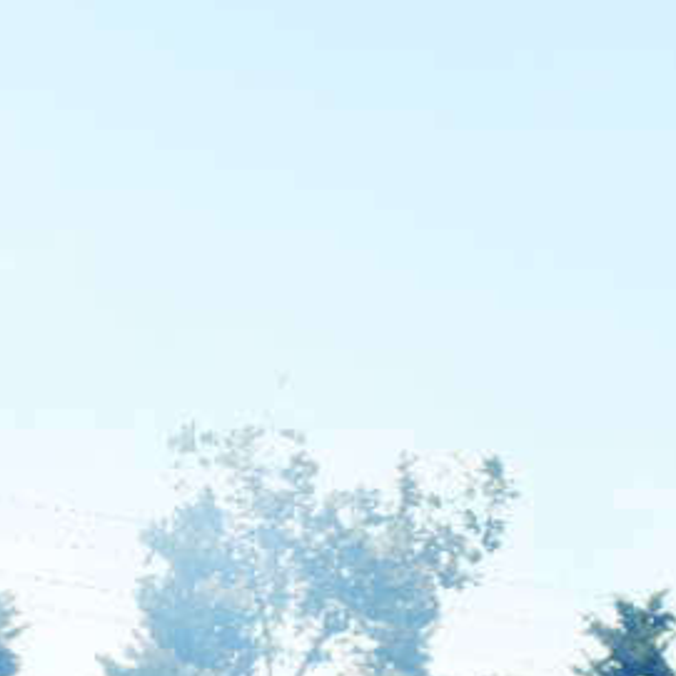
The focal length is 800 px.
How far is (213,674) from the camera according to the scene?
683 inches

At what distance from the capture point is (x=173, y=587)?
19039 mm

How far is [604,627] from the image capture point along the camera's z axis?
21.2 meters

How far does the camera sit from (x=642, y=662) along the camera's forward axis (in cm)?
1958

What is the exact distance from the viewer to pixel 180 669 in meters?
17.7

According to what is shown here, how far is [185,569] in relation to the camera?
65.6ft
